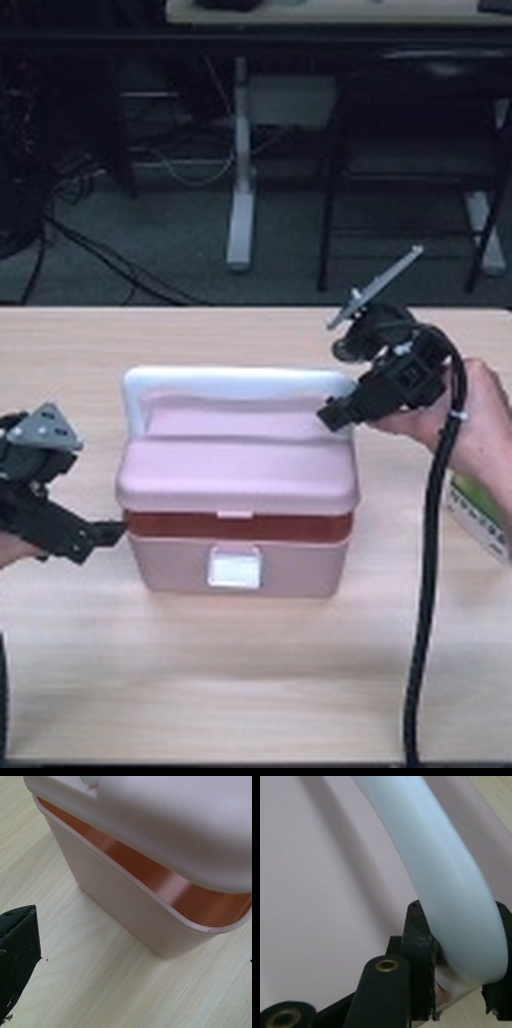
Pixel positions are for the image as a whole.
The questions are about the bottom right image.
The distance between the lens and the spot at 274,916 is 12 cm.
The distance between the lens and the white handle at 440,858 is 7 cm.
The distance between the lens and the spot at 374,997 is 6 cm.
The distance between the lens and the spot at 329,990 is 11 cm.
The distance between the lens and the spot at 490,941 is 7 cm.
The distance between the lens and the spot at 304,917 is 12 cm.
